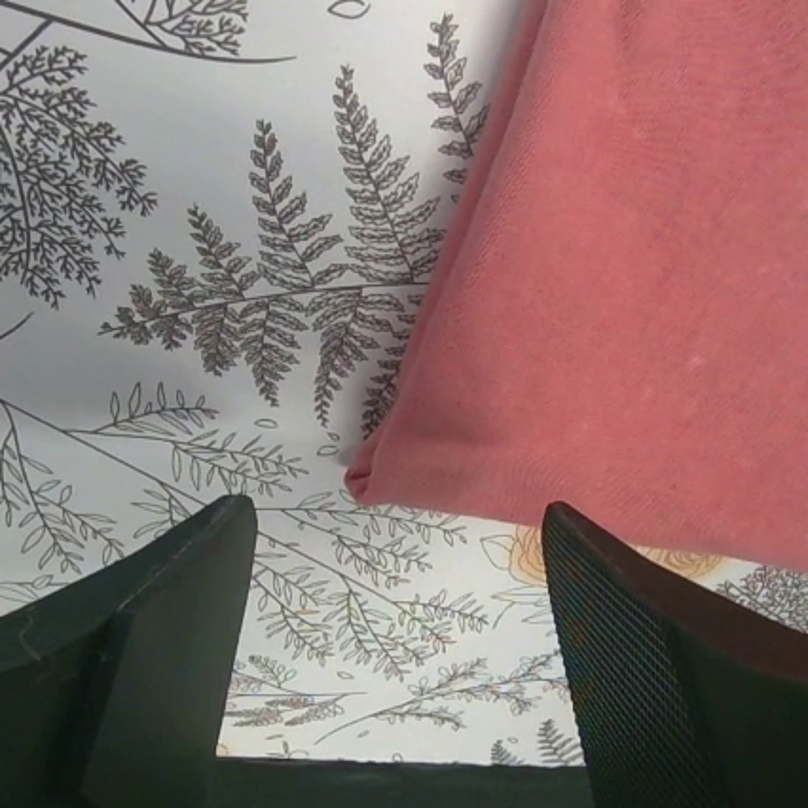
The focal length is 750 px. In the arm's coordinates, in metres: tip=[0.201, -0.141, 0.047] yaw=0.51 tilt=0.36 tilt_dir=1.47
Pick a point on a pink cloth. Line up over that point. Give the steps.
Pink cloth: pixel (719, 325)
Going straight down, the gripper lands at: (371, 452)
Error right in the picture ~ 0.080 m
Error up in the picture ~ 0.025 m
Picture right, in the arm's axes = (cos(yaw), sin(yaw)) = (cos(0.51), sin(0.51)) = (0.873, 0.488)
Picture up, in the arm's axes = (-sin(yaw), cos(yaw)) = (-0.488, 0.873)
Move = error right * picture right + error up * picture up = 0.080 * (0.873, 0.488) + 0.025 * (-0.488, 0.873) = (0.058, 0.061) m
Target = tip + move = (0.201, -0.141) + (0.058, 0.061) = (0.259, -0.080) m
Distance to move = sqrt(0.058**2 + 0.061**2) = 0.084 m
Lined up before the move (within 0.02 m)? 0.084 >= 0.02, so no
